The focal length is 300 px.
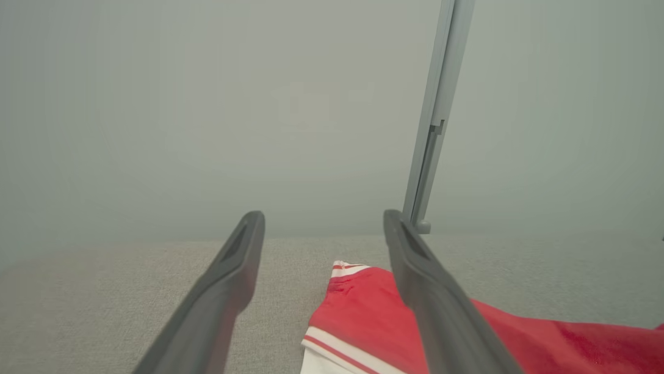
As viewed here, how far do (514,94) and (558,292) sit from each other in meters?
0.529

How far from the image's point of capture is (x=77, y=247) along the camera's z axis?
2.028 feet

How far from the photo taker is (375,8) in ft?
1.917

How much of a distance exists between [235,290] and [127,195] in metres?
0.666

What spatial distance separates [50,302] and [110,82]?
16.38 inches

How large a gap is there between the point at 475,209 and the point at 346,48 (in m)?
0.538

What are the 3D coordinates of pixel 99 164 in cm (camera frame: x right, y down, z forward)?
(-45.8, -4.4, 57.5)

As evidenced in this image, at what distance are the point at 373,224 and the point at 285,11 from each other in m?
0.504

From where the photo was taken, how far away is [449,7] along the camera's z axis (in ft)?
2.013

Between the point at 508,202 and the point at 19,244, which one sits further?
the point at 508,202

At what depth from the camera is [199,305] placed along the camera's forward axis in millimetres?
66

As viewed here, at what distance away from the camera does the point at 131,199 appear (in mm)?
612

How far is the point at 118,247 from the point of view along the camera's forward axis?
15.24 inches

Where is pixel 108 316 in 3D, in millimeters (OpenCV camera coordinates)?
(-207, 120, 263)

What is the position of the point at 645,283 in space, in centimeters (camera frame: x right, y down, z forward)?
(41.0, 12.6, 36.9)

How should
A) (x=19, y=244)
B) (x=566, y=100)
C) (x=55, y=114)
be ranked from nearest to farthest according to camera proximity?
(x=55, y=114)
(x=19, y=244)
(x=566, y=100)

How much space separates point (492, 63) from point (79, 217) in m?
0.950

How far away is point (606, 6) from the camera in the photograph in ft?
2.153

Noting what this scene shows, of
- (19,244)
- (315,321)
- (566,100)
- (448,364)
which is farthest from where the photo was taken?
(566,100)

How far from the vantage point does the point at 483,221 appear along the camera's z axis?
83.5 cm

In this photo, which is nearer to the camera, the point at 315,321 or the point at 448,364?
the point at 448,364

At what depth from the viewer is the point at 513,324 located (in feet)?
0.846

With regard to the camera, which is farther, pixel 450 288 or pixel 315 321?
pixel 315 321
